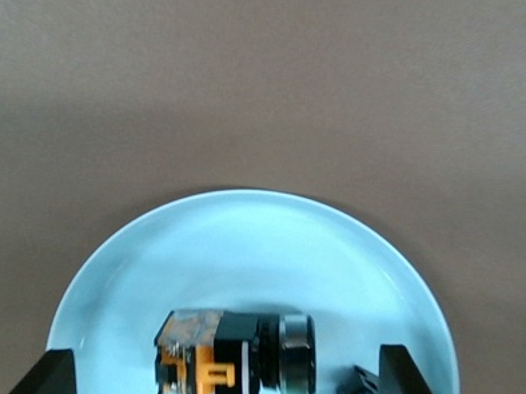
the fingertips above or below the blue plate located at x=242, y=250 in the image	below
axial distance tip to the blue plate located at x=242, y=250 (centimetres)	7.4
